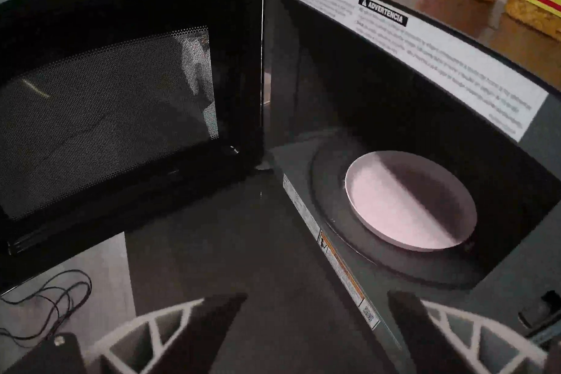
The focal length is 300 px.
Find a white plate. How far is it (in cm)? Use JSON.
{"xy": [408, 199], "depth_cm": 39.9}
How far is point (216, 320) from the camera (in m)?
0.102
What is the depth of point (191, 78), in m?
0.332
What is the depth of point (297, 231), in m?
0.426
